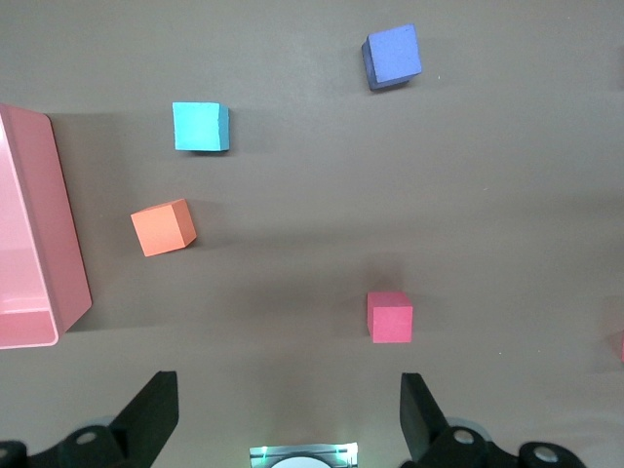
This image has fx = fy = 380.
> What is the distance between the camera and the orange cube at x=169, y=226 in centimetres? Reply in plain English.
Around 51.7 cm.
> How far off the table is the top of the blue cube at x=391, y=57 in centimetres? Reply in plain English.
Its top is 5.9 cm up.
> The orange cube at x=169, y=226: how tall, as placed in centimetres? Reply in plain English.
It's 6.2 cm tall.
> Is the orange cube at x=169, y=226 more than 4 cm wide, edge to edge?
yes
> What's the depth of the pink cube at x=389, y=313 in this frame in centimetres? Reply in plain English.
Close to 55.9 cm.
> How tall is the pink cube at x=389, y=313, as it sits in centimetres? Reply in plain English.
It stands 5.9 cm high.
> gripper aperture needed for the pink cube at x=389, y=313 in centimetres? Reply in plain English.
It measures about 6.5 cm.
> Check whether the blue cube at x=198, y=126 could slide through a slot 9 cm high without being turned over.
yes
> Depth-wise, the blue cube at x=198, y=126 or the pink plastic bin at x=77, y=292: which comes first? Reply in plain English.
It's the blue cube.
